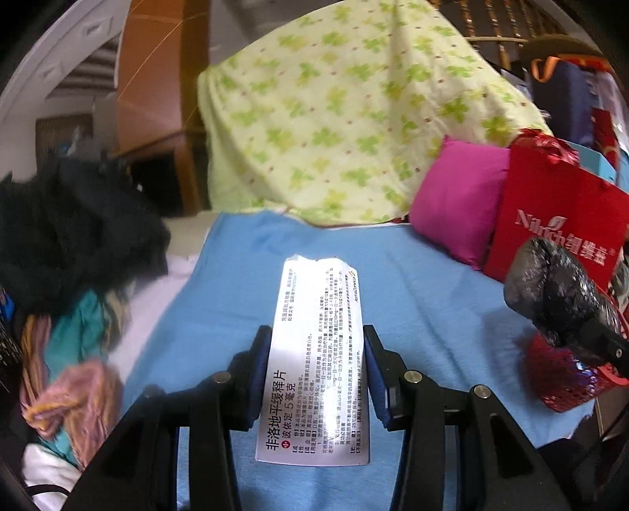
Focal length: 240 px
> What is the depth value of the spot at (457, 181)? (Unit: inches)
22.1 in
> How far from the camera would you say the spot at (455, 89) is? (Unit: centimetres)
57.0 cm
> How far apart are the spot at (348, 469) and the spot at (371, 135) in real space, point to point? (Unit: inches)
45.1 in
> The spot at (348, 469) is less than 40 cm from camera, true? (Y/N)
Y
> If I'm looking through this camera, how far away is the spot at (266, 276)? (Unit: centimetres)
56.6 cm
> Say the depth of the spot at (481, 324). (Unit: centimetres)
36.0 cm
